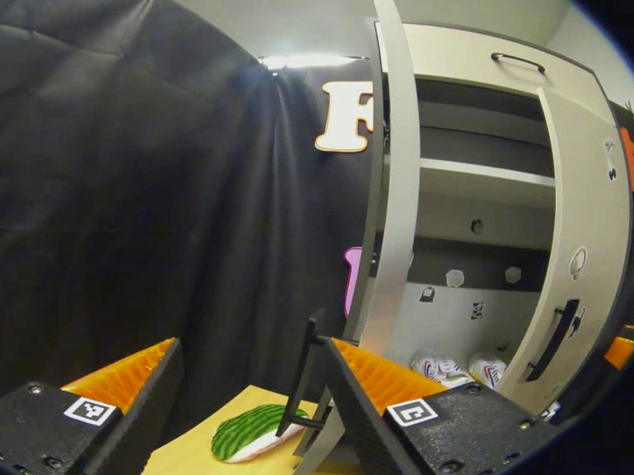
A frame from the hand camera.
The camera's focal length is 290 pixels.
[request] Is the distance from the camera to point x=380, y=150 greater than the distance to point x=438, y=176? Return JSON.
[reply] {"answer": false}
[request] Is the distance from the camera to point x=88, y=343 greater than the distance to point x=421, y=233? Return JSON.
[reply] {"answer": false}
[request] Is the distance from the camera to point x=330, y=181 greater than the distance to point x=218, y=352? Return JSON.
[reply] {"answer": true}
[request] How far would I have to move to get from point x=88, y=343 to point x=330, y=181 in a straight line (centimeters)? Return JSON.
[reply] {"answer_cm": 85.5}
